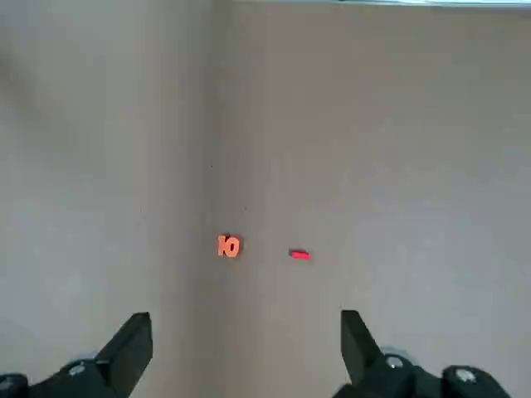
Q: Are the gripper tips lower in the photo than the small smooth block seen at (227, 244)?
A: yes
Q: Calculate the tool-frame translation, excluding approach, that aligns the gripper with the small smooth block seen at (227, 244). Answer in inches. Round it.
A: 3 in to the left, 3 in down
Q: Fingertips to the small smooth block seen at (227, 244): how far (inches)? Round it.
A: 18 in
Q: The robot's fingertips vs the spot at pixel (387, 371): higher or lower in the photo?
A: higher
